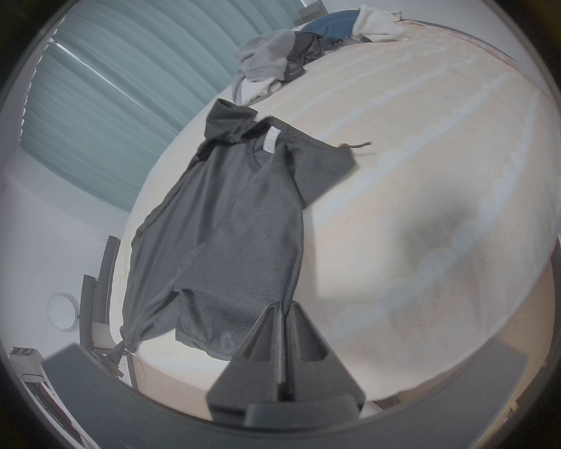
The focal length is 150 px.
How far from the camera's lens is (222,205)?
0.179m

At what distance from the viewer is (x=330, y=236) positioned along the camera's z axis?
10.2cm

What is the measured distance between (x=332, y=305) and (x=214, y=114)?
0.894ft

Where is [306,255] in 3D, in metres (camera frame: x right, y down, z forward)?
(0.019, 0.021, 0.103)

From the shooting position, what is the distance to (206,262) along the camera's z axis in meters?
0.139

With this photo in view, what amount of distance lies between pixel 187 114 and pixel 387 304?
1.804 metres

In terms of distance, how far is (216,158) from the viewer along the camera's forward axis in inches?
8.60

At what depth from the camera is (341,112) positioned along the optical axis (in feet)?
0.462

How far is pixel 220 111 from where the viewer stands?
18.4 centimetres

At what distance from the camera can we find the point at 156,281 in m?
0.197

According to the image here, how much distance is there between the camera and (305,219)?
11.5 cm

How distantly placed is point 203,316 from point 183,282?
0.051 metres

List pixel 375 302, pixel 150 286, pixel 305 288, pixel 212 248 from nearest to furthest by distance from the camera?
pixel 375 302, pixel 305 288, pixel 212 248, pixel 150 286

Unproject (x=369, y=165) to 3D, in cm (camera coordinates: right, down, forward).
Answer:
(7.1, -4.7, 10.4)

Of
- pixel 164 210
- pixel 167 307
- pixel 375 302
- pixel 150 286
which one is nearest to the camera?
pixel 375 302

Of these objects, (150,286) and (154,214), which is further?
(154,214)

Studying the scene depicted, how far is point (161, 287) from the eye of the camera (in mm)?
182

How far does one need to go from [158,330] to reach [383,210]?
32.2 cm

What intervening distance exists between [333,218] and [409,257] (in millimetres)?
56

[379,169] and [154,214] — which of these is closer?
[379,169]

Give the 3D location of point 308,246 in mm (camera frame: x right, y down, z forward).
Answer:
(20, 15, 106)

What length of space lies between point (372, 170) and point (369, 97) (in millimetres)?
118

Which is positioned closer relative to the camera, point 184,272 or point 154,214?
point 184,272
